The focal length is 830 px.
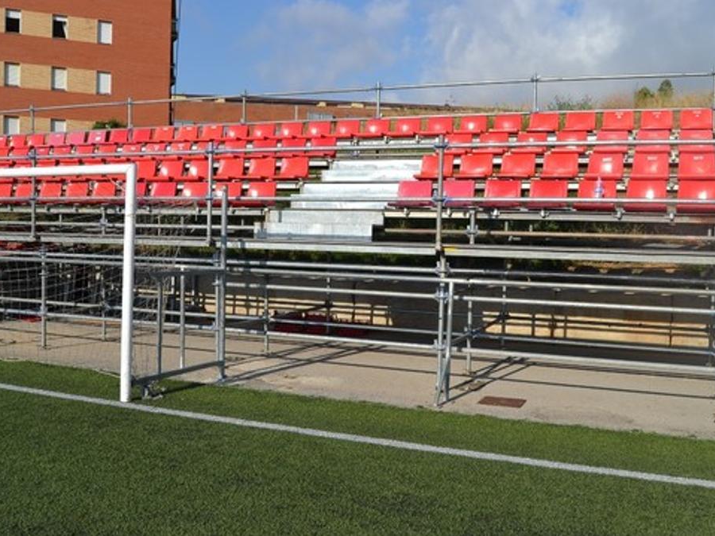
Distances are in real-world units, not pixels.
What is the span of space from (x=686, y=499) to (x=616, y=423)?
226cm

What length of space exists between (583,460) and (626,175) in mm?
5920

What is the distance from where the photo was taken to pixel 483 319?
12.1m

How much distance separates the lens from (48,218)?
610 inches

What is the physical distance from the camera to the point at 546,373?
10.1 metres

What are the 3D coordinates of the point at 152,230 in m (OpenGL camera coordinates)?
(-3.25, 0.59, -13.14)

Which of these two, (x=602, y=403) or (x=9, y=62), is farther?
(x=9, y=62)

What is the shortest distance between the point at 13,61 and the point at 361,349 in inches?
1507

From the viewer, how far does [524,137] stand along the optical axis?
13776 millimetres

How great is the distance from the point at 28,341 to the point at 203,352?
269 cm

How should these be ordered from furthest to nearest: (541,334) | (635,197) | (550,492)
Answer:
1. (541,334)
2. (635,197)
3. (550,492)

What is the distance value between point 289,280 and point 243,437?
7.83m

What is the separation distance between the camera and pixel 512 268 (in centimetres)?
1229

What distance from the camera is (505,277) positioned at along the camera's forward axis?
11.7 metres

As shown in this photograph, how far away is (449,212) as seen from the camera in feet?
35.1

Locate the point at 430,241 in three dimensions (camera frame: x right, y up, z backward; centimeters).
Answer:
(108, 39, -1225)

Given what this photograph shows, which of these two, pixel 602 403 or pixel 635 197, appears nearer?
pixel 602 403

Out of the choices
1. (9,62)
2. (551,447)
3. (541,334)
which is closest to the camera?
(551,447)

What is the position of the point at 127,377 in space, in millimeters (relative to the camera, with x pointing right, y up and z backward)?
(-2158, -1029, -7801)

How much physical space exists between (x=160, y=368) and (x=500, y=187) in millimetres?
5120

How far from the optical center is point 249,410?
7514 mm

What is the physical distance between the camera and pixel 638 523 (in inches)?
186
